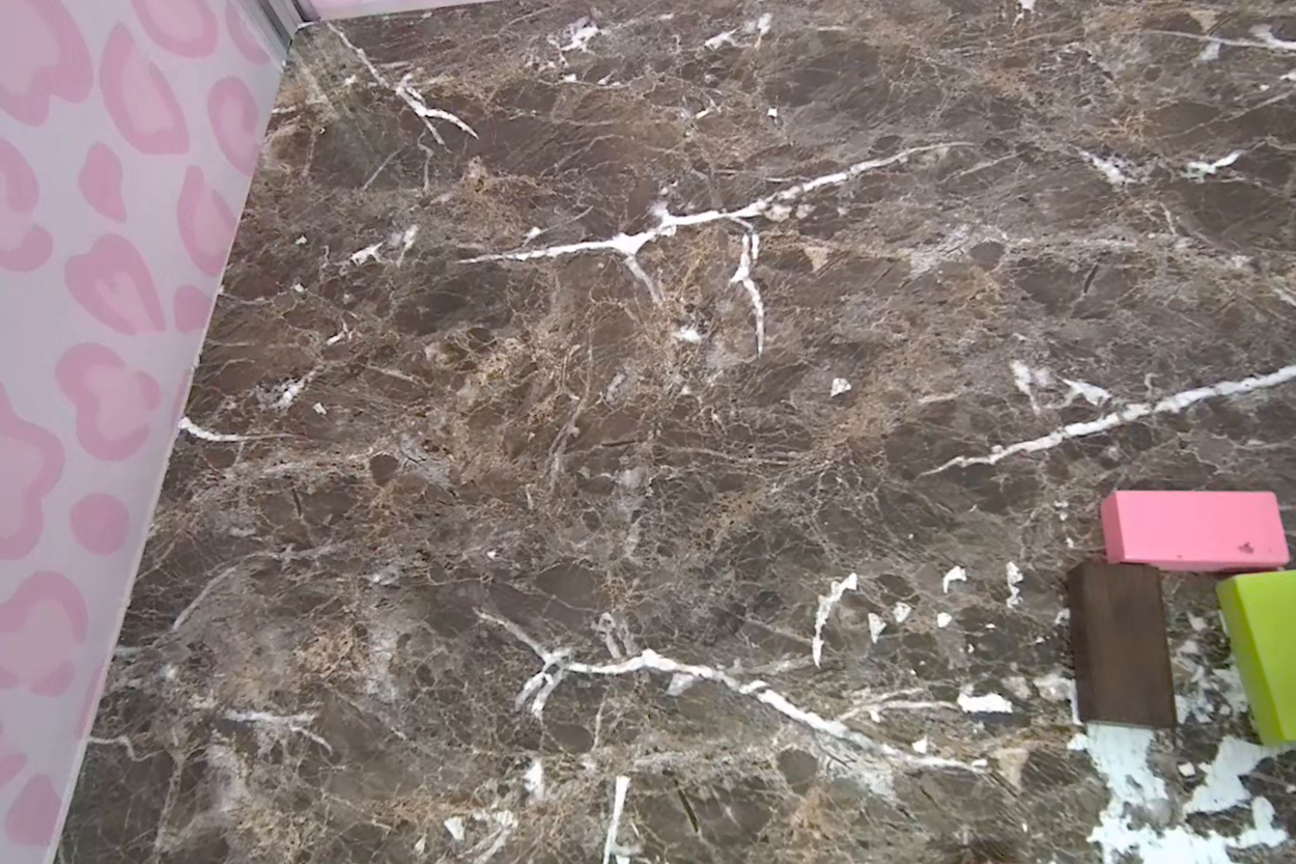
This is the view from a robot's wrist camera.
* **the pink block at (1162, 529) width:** 0.031 metres
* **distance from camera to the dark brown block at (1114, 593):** 0.281 metres
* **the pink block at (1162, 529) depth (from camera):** 0.287 metres
